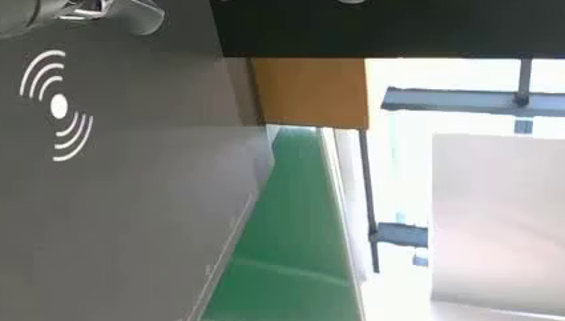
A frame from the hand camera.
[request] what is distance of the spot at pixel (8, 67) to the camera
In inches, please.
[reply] 9.1 inches
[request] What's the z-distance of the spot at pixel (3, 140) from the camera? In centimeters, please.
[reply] 23.2 centimeters
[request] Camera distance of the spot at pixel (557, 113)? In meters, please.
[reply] 2.693 meters
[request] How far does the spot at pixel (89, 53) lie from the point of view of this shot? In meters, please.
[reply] 0.283 meters
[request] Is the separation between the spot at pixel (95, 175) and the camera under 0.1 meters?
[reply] no
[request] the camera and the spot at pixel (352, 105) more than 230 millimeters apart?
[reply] yes
